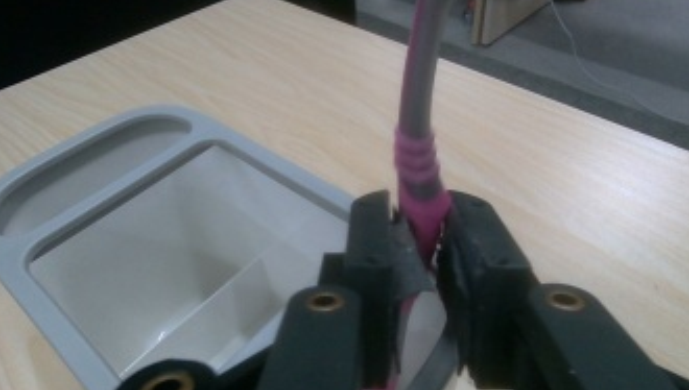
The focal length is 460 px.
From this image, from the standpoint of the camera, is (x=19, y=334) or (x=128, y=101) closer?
(x=19, y=334)

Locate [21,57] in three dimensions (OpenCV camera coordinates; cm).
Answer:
(-46.2, -19.8, 68.1)

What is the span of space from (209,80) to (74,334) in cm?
33.0

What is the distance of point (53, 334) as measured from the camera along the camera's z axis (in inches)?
4.35

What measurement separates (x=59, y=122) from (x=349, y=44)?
0.835ft

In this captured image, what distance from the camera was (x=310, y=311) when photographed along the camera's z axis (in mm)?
66

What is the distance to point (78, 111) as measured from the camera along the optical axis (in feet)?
1.267

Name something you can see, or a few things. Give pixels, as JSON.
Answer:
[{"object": "toothbrush", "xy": [414, 153]}]

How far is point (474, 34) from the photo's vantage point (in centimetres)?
167.0

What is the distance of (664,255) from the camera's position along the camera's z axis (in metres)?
0.242

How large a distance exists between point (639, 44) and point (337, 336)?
2026mm

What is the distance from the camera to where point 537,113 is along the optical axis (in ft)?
1.119

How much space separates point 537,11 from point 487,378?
2.117 m

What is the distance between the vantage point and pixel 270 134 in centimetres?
34.4

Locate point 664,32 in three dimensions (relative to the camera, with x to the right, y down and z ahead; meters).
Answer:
(1.260, -0.642, 1.694)

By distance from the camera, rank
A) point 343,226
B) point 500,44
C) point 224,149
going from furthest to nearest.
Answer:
point 500,44 > point 224,149 > point 343,226

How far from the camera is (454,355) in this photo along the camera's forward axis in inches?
3.14

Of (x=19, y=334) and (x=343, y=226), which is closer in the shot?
(x=343, y=226)
